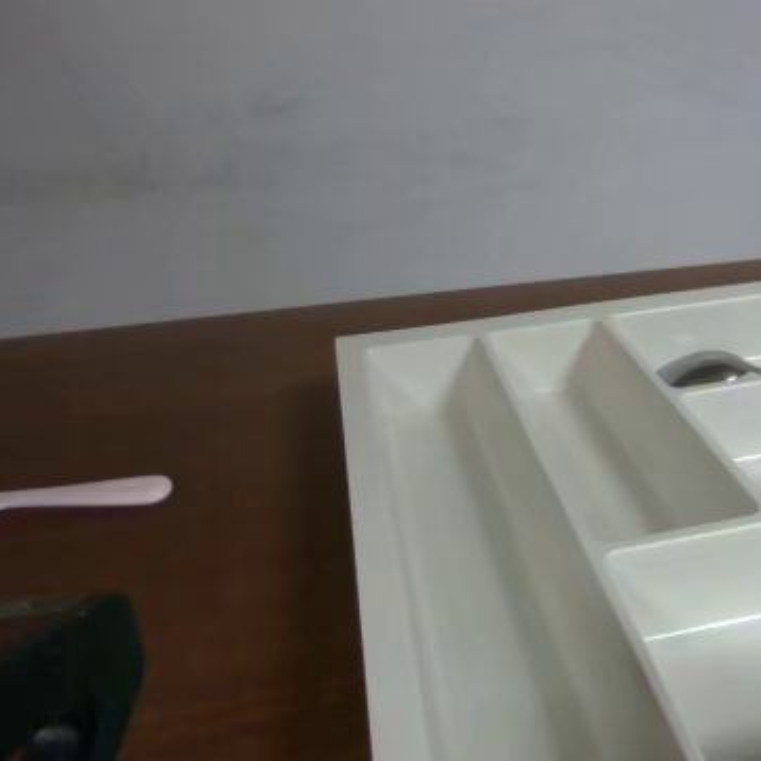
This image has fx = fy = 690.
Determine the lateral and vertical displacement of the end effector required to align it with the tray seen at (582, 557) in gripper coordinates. Right: 45mm; down: 110mm.
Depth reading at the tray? Approx. 272mm.
